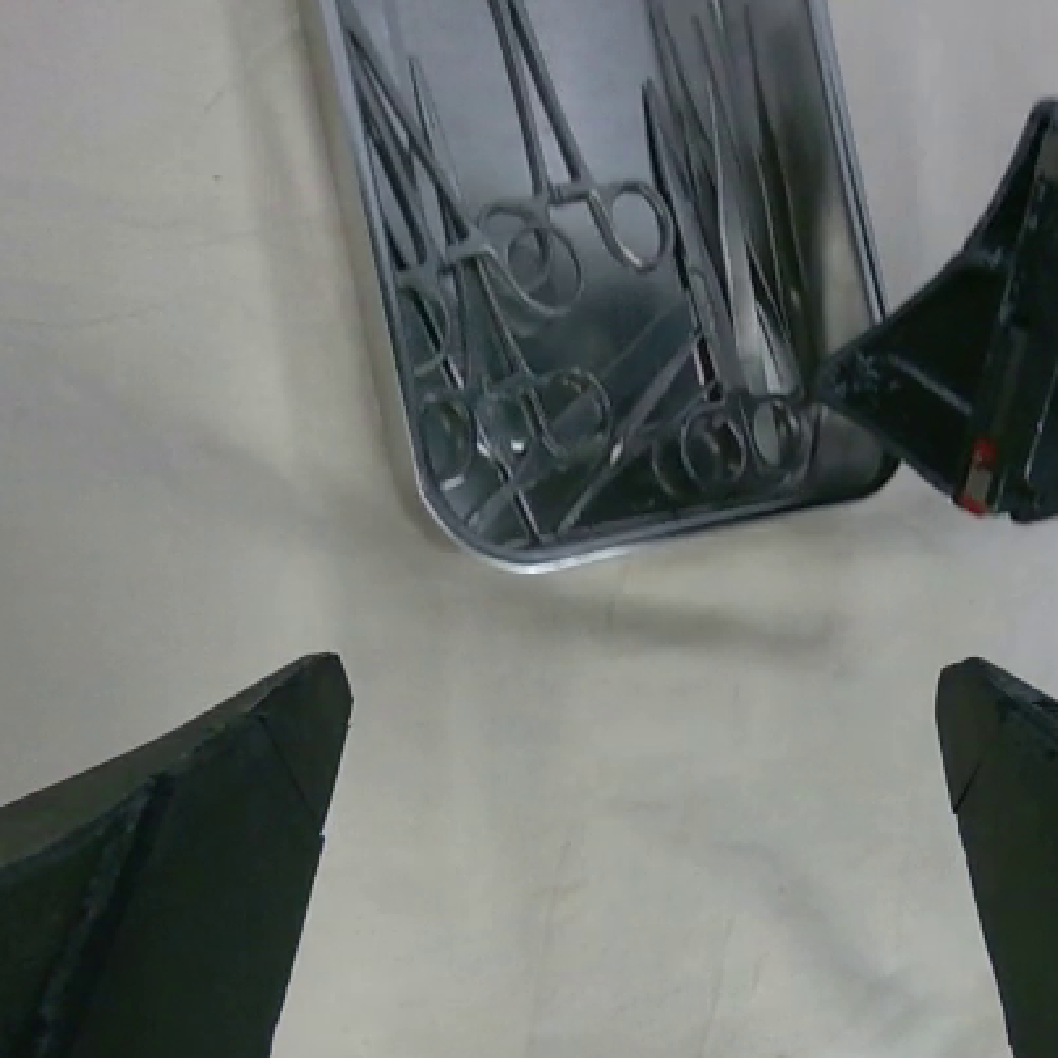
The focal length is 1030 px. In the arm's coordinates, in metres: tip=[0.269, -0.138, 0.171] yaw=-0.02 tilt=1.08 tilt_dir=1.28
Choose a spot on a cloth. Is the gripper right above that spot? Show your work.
Cloth: pixel (642, 925)
Going straight down, the gripper lands at: (400, 693)
Error right in the picture ≈ 0.077 m
Error up in the picture ≈ -0.070 m
Picture right, in the arm's axes = (cos(yaw), sin(yaw)) = (cos(-0.02), sin(-0.02)) = (1.000, -0.020)
Picture up, in the arm's axes = (-sin(yaw), cos(yaw)) = (0.020, 1.000)
Move = error right * picture right + error up * picture up = 0.077 * (1.000, -0.020) + (-0.070) * (0.020, 1.000) = (0.076, -0.072) m
Target = tip + move = (0.269, -0.138) + (0.076, -0.072) = (0.345, -0.210) m
Distance to move = sqrt(0.076^2 + (-0.072)^2) = 0.105 m
Lined up (within 0.02 m)? 0.105 >= 0.02, so no
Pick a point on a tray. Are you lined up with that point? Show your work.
Tray: pixel (590, 132)
Going straight down, the gripper lands at: (400, 693)
Error right in the picture ≈ 0.052 m
Error up in the picture ≈ 0.179 m
Picture right, in the arm's axes = (cos(yaw), sin(yaw)) = (cos(-0.02), sin(-0.02)) = (1.000, -0.020)
Picture up, in the arm's axes = (-sin(yaw), cos(yaw)) = (0.020, 1.000)
Move = error right * picture right + error up * picture up = 0.052 * (1.000, -0.020) + 0.179 * (0.020, 1.000) = (0.056, 0.178) m
Target = tip + move = (0.269, -0.138) + (0.056, 0.178) = (0.325, 0.040) m
Distance to move = sqrt(0.056^2 + 0.178^2) = 0.187 m
Lined up (within 0.02 m)? 0.187 >= 0.02, so no
